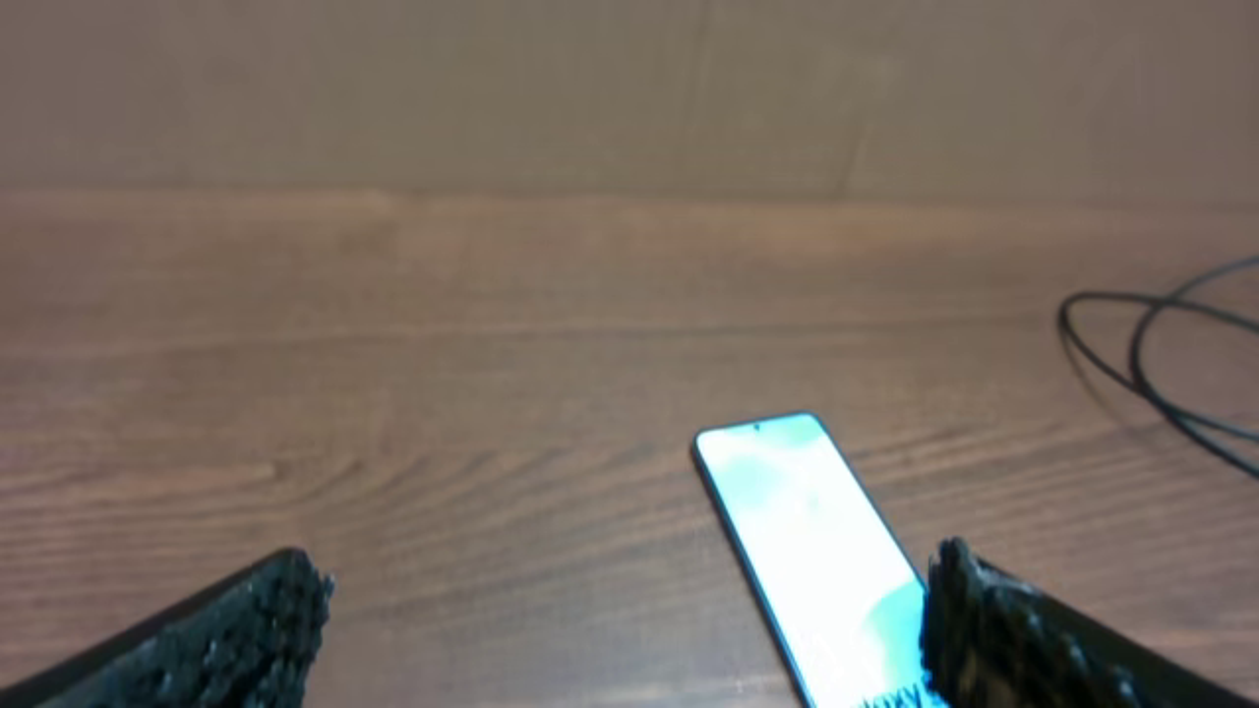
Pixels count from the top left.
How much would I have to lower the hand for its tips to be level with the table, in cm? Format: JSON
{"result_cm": 17.9}
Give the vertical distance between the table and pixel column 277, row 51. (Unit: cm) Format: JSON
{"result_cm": 9.8}
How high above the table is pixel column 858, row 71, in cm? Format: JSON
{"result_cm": 10.3}
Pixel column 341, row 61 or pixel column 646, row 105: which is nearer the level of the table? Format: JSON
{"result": "pixel column 646, row 105"}
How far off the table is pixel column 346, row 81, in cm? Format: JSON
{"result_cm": 8.0}
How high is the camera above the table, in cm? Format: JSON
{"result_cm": 26.9}
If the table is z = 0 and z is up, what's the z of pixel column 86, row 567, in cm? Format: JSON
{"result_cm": 0.0}
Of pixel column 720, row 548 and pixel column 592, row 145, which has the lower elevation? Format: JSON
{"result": "pixel column 720, row 548"}
